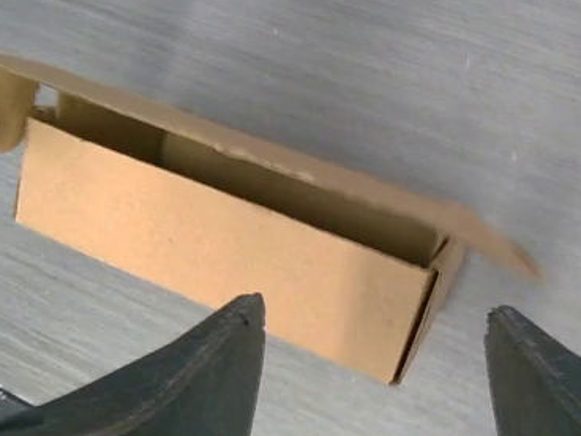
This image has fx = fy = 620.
Starting at the middle of the photo, does the path to the lid seen at x=0, y=84 head away from or towards the right border?
=> away from
Answer true or false: in the wrist camera view, the gripper is to the right of the lid seen at x=0, y=84.
=> true
